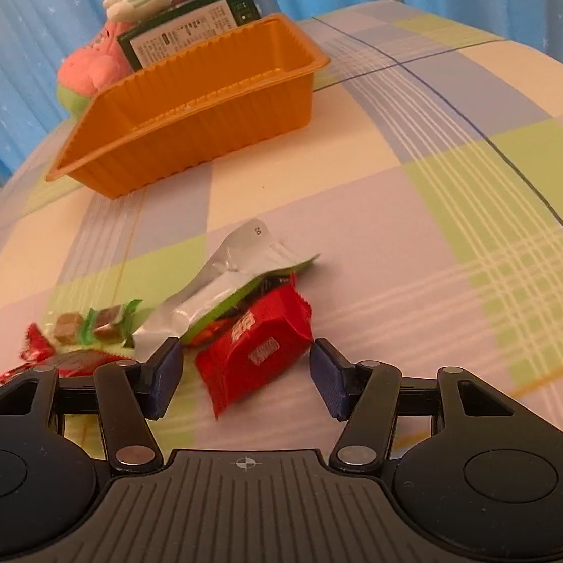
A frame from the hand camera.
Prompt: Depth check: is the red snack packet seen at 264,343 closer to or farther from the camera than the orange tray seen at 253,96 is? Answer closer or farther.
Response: closer

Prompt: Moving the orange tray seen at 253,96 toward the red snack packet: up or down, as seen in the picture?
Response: down

